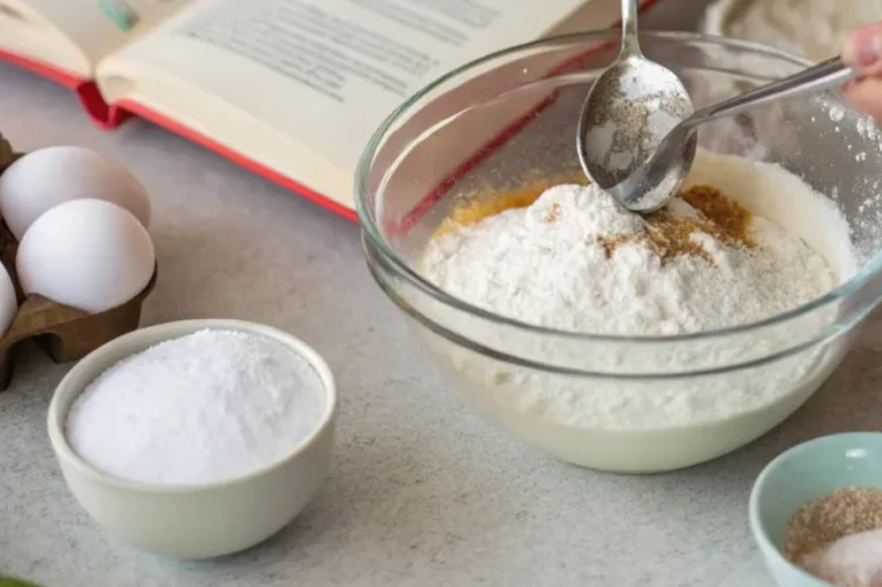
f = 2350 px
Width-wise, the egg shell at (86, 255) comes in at 4.1 centimetres.
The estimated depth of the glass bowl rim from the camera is 77.3 centimetres.
